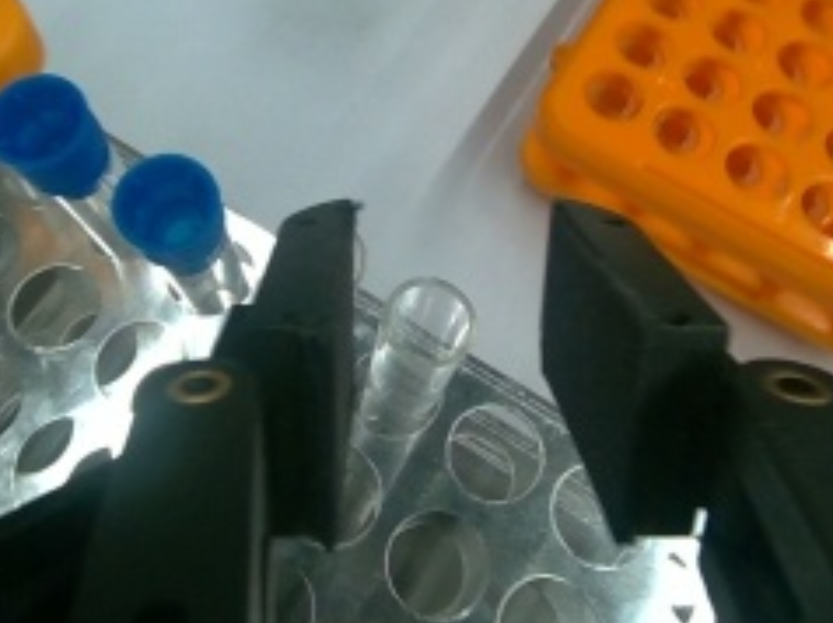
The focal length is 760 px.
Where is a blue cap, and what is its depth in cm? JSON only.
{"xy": [43, 134], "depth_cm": 11.9}
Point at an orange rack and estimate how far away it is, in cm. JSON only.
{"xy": [782, 110], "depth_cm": 22.6}
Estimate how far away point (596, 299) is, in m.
0.087
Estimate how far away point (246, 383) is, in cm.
7.2
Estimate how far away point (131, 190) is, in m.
0.118
